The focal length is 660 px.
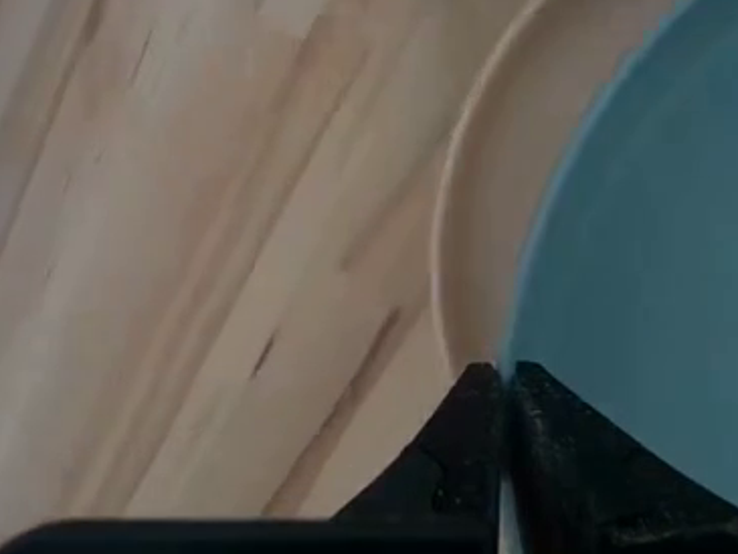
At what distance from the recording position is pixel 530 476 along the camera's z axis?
82 millimetres

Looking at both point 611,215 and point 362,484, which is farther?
point 362,484

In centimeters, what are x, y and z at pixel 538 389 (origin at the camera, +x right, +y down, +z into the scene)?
(2.4, 1.6, 9.0)

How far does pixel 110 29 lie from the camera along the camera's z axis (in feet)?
0.936

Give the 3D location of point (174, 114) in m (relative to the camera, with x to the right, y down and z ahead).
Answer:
(-0.078, -0.067, 0.281)

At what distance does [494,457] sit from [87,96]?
10.82 inches

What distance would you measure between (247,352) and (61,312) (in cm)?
9.2

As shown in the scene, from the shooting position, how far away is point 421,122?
0.247 meters

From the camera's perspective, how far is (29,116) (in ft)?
0.999

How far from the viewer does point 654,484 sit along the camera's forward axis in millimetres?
62

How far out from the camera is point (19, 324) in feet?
1.055

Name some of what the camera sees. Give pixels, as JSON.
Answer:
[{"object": "cream plate", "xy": [500, 142]}]

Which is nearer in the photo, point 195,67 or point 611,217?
point 611,217

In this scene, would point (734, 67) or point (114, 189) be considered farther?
point (114, 189)

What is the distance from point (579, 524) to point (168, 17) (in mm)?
269

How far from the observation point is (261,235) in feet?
0.909

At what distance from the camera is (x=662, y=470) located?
65mm

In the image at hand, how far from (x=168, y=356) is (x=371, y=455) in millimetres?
100
